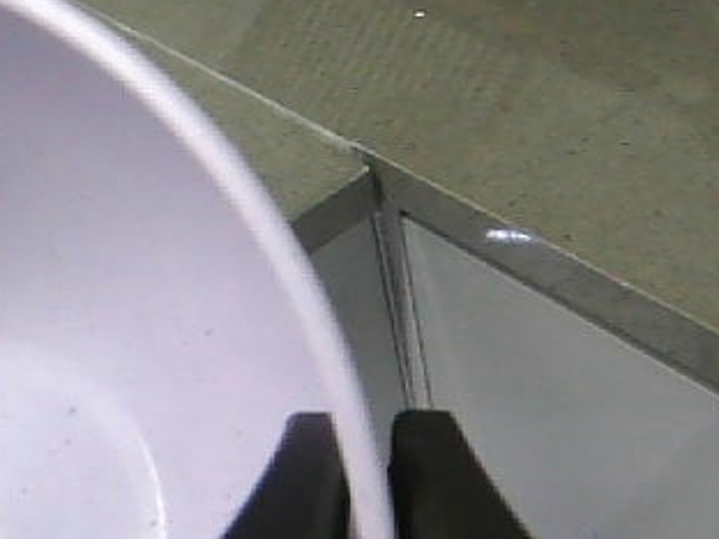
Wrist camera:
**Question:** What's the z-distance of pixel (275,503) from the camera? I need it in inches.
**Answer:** 3.8 inches

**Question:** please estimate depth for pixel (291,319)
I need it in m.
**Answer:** 0.140 metres

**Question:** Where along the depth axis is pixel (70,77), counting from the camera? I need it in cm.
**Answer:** 13.6 centimetres

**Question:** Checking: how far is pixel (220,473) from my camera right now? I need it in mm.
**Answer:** 158 millimetres

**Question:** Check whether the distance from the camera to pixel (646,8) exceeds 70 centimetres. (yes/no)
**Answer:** yes

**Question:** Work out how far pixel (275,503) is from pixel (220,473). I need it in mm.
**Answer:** 64 millimetres

